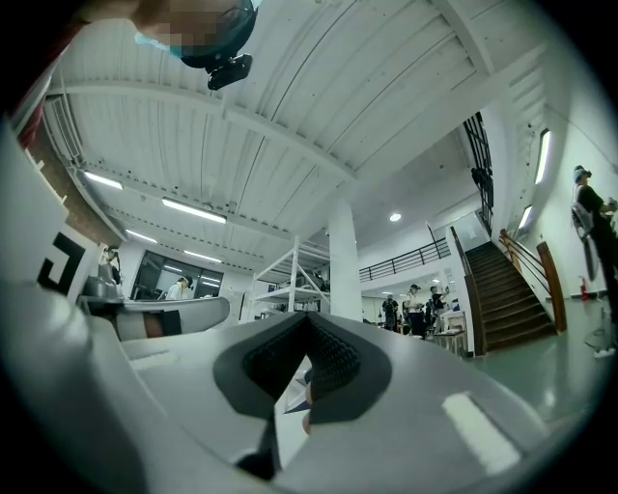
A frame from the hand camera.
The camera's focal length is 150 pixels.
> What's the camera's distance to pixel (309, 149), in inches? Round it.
56 in.
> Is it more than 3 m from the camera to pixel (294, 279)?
No.
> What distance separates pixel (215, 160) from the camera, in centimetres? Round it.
170 cm.
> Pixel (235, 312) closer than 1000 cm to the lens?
Yes.
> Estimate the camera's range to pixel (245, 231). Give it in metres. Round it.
3.34 m.
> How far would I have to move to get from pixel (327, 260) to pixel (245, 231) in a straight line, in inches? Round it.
93 in.
